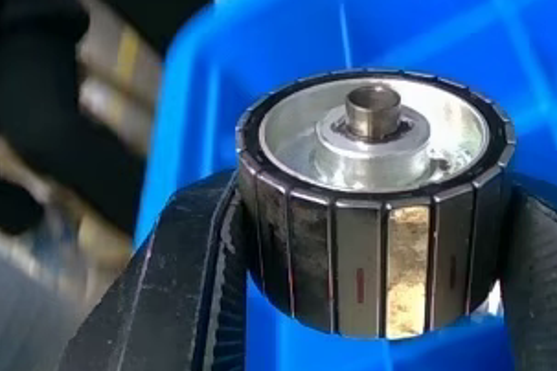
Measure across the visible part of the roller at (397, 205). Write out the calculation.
Real size ≈ 3.2 cm
Edge pixels: (242, 198), (504, 211)
Size in pixels = √((504 - 242)² + (211 - 198)²) = 262 px
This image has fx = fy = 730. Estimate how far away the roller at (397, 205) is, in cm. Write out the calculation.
Depth = focal length · real size / size in pixels = 730 · 3.2 / 262 = 8.9 cm
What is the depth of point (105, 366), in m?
0.065
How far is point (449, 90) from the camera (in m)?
0.104
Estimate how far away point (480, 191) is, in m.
0.083
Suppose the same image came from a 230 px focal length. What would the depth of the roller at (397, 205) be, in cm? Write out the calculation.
Depth = focal length · real size / size in pixels = 230 · 3.2 / 262 = 2.8 cm
